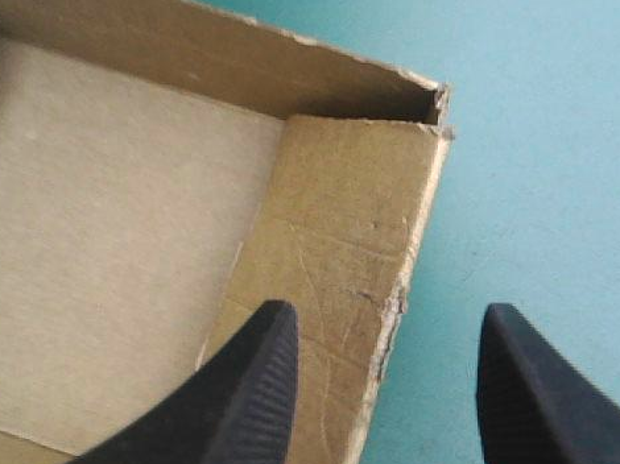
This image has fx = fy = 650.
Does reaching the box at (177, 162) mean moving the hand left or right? left
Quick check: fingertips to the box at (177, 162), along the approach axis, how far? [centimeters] 18.4 centimeters
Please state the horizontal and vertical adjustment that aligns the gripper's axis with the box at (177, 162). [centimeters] left by 9.6 centimeters / down by 2.8 centimeters
